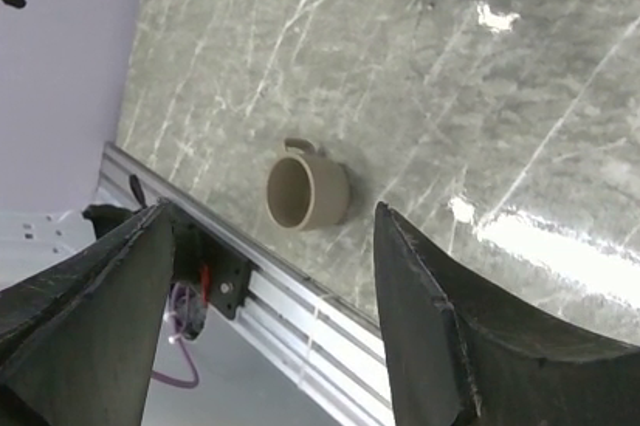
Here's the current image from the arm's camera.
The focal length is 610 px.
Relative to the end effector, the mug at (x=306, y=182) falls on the right.
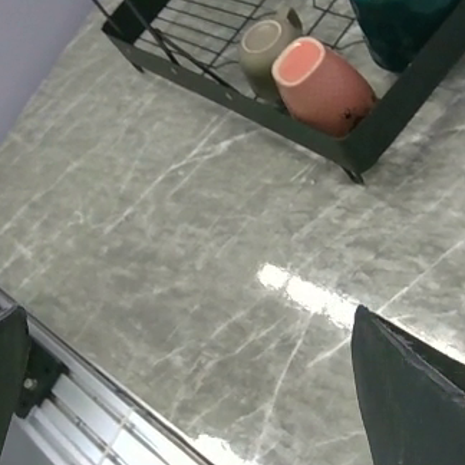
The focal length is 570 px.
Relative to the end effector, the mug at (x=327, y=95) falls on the right.
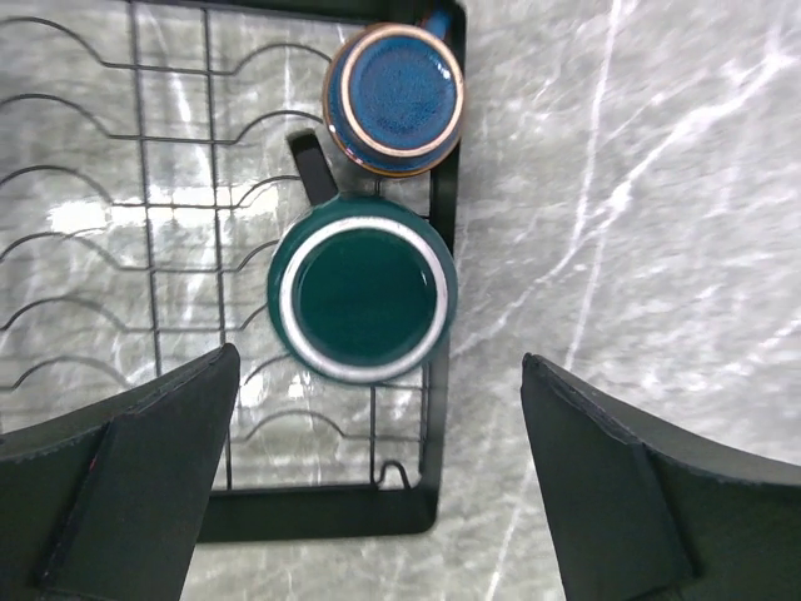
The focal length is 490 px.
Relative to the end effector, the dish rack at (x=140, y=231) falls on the left.
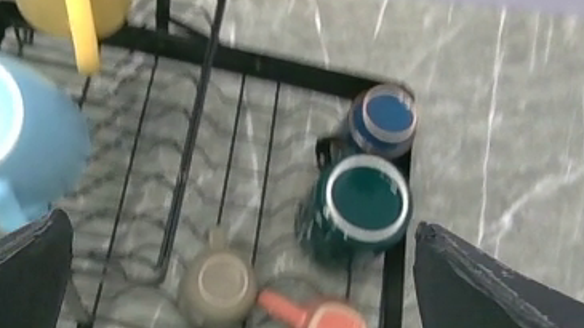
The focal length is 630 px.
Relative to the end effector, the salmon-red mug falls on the right.
